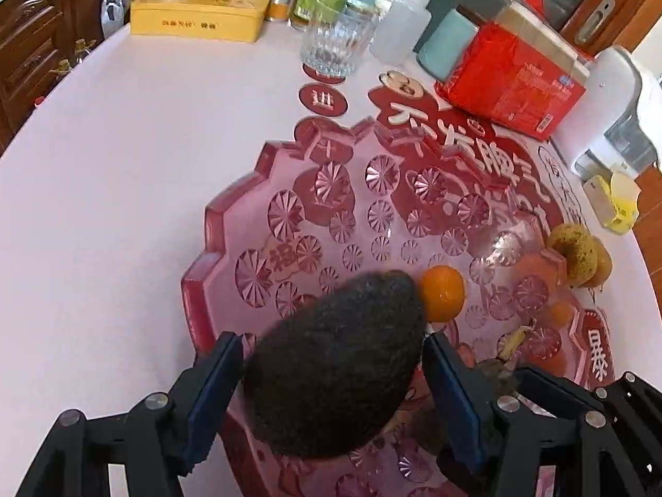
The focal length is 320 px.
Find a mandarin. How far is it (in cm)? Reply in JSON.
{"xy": [444, 294], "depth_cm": 20.8}
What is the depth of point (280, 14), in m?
0.394
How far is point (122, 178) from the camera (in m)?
0.209
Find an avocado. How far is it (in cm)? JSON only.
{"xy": [337, 365], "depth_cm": 8.7}
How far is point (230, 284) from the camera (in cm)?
14.4
